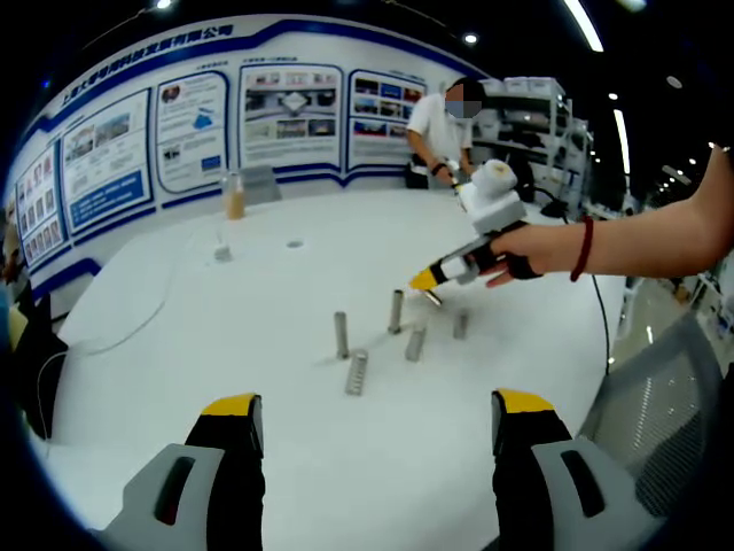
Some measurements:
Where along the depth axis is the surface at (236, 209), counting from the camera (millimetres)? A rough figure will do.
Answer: 732
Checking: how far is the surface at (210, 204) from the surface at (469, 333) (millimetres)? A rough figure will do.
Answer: 2216
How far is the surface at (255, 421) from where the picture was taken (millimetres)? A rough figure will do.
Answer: 83
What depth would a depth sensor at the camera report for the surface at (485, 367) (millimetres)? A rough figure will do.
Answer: 246
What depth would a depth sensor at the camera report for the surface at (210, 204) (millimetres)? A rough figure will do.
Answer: 1709
